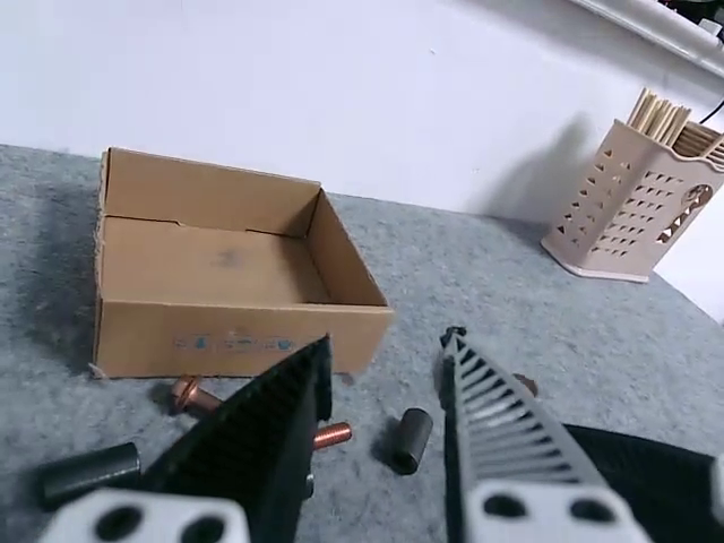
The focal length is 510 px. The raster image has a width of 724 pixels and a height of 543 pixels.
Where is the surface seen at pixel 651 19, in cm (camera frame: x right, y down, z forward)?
(27.8, -24.1, 49.0)

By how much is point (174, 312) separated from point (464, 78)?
380 millimetres

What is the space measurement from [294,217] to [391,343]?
12.7 centimetres

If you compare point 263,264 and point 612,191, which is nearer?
point 263,264

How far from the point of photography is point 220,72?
41.0 cm

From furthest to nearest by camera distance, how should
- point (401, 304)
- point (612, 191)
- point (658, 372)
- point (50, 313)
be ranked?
point (612, 191), point (658, 372), point (401, 304), point (50, 313)

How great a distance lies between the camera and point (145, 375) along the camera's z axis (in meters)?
0.253

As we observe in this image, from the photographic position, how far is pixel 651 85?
0.586 metres

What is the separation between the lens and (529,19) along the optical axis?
480 mm

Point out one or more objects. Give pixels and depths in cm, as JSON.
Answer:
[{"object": "box", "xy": [225, 339], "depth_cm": 25.6}]

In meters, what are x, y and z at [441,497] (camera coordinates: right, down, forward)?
(0.041, 0.116, 0.263)

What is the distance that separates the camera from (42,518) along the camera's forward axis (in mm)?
190

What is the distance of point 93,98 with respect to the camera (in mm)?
388

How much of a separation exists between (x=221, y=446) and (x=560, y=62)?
545 mm

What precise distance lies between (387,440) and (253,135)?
0.967 feet

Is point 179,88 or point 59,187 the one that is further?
point 179,88

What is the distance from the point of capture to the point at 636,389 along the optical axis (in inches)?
16.28

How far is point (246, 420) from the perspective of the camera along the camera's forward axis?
10.0 centimetres
